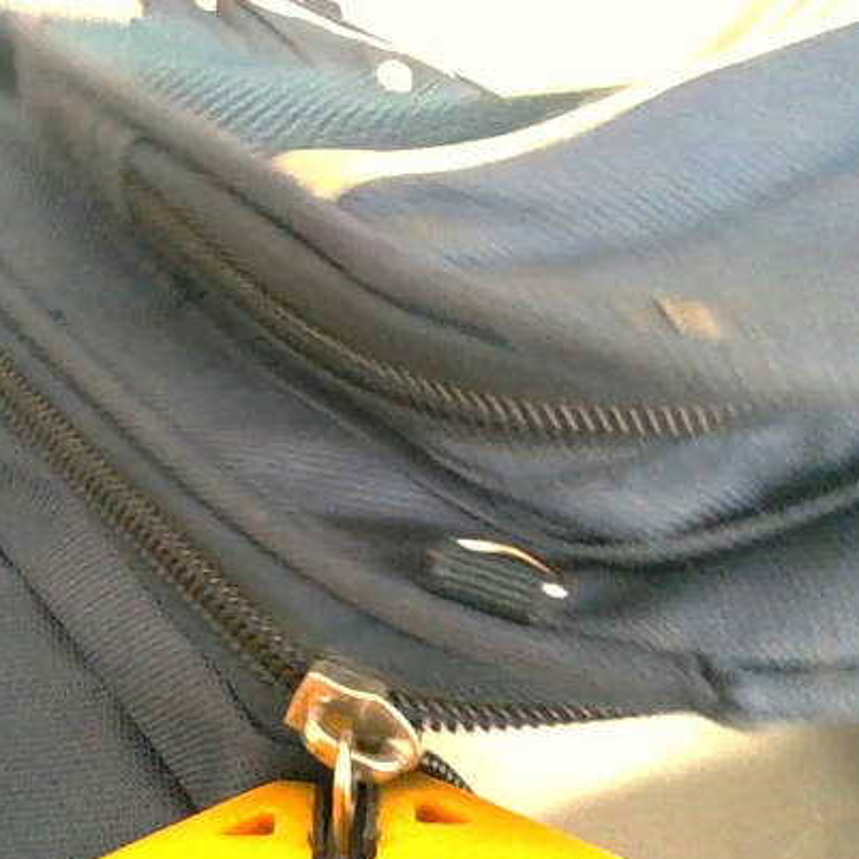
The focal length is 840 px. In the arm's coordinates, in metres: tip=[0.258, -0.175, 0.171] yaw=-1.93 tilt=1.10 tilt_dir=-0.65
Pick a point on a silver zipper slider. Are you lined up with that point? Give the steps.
Silver zipper slider: at (343, 712)
Spot straight below the gripper: (339, 813)
Gap right in the picture ≈ -0.008 m
Gap up in the picture ≈ 0.007 m
Picture right, in the arm's axes = (cos(yaw), sin(yaw)) = (cos(-1.93), sin(-1.93)) = (-0.352, -0.936)
Picture up, in the arm's axes = (-sin(yaw), cos(yaw)) = (0.936, -0.352)
Move = gap right × picture right + gap up × picture up = -0.008 × (-0.352, -0.936) + 0.007 × (0.936, -0.352) = (0.009, 0.005) m
Goal = tip + move = (0.258, -0.175) + (0.009, 0.005) = (0.267, -0.170) m
Distance to move = √(0.009² + 0.005²) = 0.010 m
Lined up (within 0.02 m)? 0.010 < 0.02, so yes
